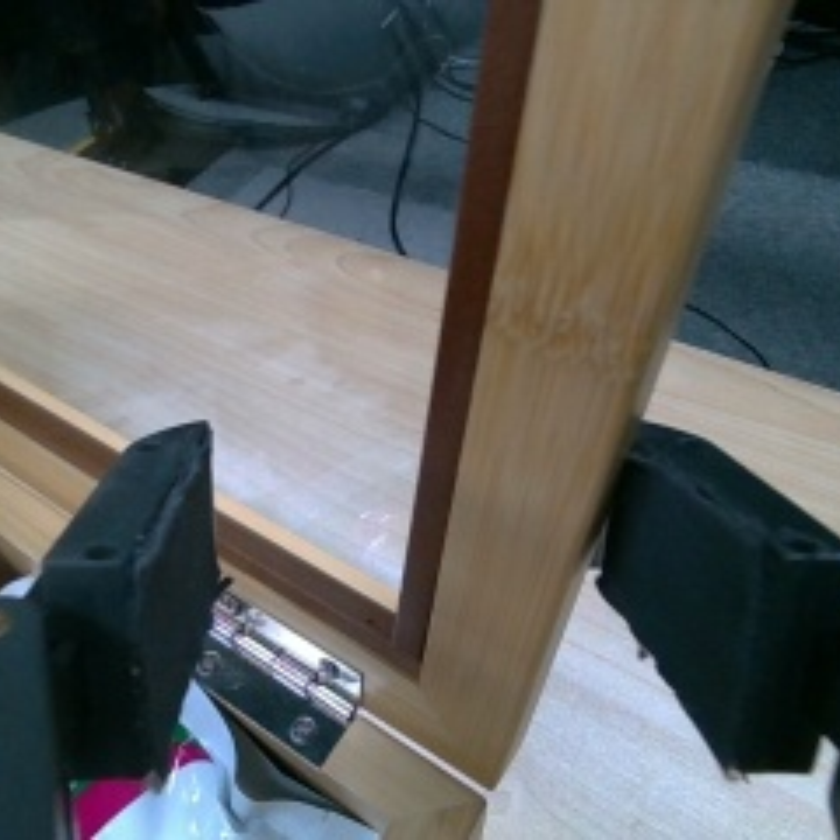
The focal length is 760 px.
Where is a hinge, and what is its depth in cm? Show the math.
Position in the image: (267, 673)
Endpoints: (249, 716), (298, 639)
Apparent span = √((298 − 249)² + (716 − 639)²) = 91 px
True span ≈ 1.7 cm
Depth = focal length × true span ÷ apparent span = 760 × 1.7 ÷ 91 = 14.2 cm
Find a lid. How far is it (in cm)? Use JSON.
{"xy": [117, 306], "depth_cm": 33.9}
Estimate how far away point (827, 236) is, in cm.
128.3
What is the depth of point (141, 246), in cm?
36.6
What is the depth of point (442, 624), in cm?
11.9
